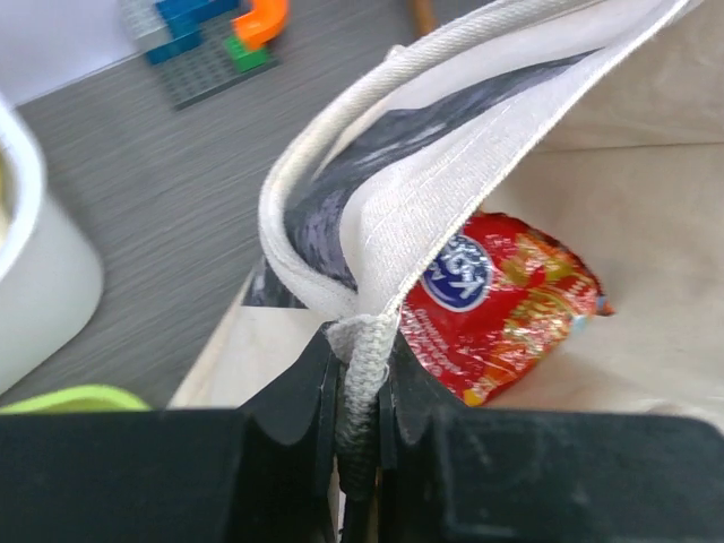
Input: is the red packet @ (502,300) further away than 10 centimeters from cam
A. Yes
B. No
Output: A
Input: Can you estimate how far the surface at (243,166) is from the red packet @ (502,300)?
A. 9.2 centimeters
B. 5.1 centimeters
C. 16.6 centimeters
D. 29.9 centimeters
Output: D
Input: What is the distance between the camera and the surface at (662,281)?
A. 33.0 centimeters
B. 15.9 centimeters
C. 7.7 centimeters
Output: A
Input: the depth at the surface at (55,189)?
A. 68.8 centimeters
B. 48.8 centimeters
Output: B
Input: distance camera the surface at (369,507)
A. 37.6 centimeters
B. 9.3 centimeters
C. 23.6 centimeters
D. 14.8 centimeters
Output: B
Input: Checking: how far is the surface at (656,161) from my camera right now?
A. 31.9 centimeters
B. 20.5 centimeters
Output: A
